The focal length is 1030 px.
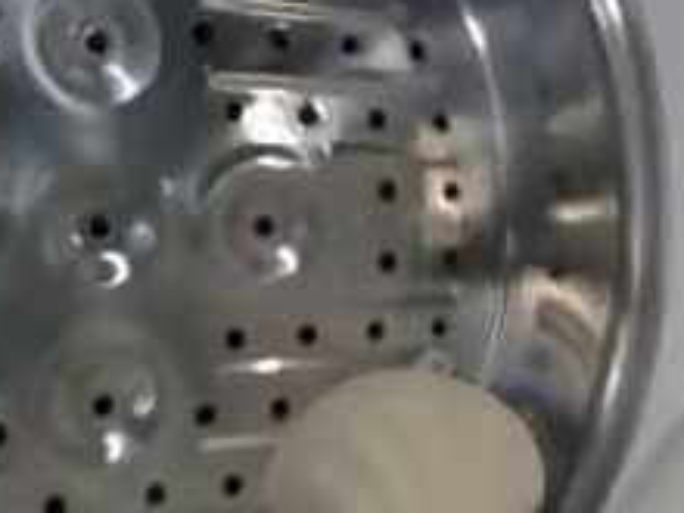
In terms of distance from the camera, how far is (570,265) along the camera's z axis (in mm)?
330

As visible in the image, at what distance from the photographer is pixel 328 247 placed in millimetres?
332

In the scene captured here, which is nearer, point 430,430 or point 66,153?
point 430,430

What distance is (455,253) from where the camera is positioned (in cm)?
34.8

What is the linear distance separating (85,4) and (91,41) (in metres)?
0.011

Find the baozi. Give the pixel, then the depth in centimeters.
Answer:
[415, 508], 22.5 centimeters

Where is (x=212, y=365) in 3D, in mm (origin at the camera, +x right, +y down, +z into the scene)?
(-40, 34, 317)

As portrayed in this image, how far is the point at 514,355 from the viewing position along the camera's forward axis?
0.338 meters

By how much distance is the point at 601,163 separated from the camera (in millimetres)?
311

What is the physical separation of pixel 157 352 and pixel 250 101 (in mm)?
82

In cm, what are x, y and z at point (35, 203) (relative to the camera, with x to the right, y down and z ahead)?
(-8.7, -1.5, 29.4)

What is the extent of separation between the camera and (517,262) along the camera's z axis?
34.5 cm

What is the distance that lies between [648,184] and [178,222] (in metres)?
0.141

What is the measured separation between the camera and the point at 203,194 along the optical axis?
315 mm

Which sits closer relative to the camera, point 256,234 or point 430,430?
point 430,430

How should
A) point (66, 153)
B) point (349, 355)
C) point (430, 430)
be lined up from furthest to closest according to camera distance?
1. point (349, 355)
2. point (66, 153)
3. point (430, 430)

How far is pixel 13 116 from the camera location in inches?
11.47

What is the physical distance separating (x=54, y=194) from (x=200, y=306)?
54 mm
